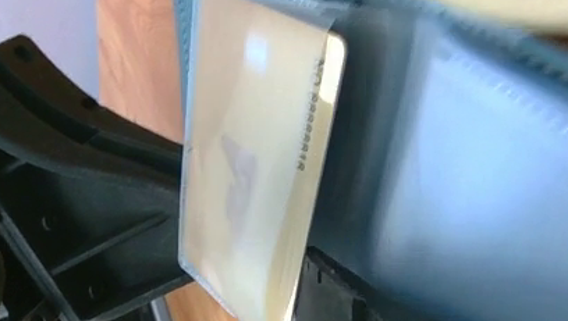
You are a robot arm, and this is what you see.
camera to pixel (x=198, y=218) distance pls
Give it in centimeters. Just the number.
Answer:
17.6
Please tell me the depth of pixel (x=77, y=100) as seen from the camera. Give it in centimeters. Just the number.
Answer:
20.8
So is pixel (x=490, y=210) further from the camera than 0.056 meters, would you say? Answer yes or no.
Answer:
yes
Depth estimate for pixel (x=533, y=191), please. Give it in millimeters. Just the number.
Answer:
90
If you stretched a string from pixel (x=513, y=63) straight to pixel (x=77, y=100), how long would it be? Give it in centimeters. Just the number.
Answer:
15.6
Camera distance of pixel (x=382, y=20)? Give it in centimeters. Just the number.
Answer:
12.1
